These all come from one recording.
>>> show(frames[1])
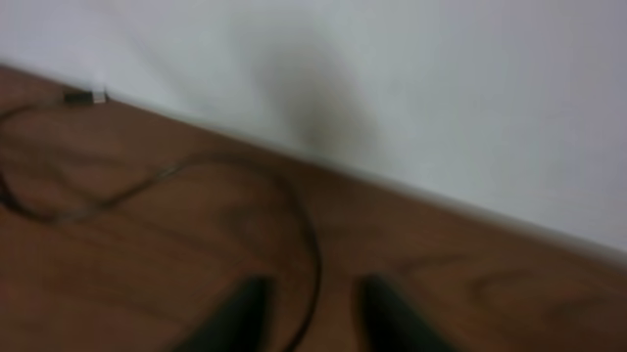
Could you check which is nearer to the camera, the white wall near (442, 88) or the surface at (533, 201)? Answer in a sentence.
Of the white wall near (442, 88) and the surface at (533, 201), the lower depth value goes to the white wall near (442, 88).

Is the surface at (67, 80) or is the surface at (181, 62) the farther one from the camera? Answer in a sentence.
Seen from the camera, of the surface at (67, 80) and the surface at (181, 62) the further one is the surface at (67, 80).

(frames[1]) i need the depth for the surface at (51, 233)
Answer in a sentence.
The surface at (51, 233) has a depth from the camera of 11.6 in.

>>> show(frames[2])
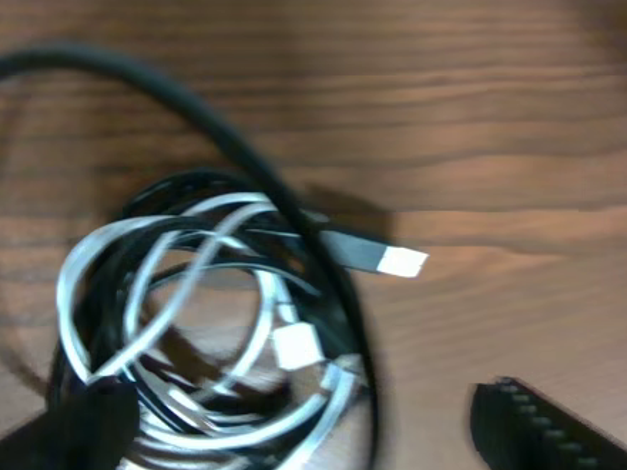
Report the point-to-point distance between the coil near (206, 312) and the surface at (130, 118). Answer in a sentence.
The distance of the coil near (206, 312) from the surface at (130, 118) is about 3.0 in.

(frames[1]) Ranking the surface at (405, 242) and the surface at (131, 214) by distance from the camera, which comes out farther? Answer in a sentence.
Seen from the camera, of the surface at (405, 242) and the surface at (131, 214) the further one is the surface at (405, 242).

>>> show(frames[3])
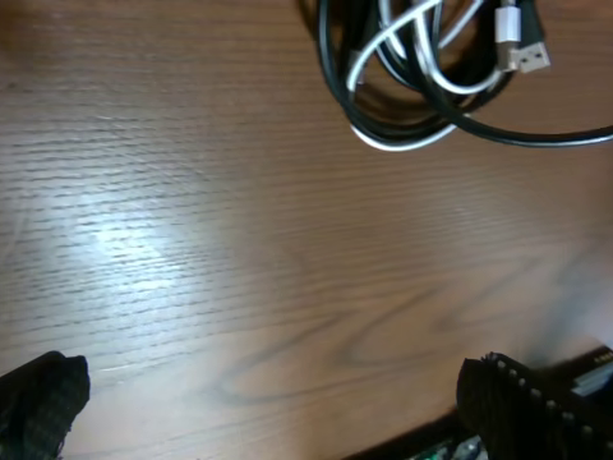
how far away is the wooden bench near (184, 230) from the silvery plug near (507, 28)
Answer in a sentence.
Between the silvery plug near (507, 28) and the wooden bench near (184, 230), the distance is 6.6 in.

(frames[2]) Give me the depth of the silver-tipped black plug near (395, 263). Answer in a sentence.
The camera sees the silver-tipped black plug near (395, 263) at a depth of 7.5 in.

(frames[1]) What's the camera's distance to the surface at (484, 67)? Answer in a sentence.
The depth of the surface at (484, 67) is 9.3 in.

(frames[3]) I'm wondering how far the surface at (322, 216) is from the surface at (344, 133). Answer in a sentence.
Going straight from the surface at (344, 133) to the surface at (322, 216) covers 1.8 in.

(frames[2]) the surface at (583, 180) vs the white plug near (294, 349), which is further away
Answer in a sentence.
Between the surface at (583, 180) and the white plug near (294, 349), the greater distance from the camera belongs to the surface at (583, 180).

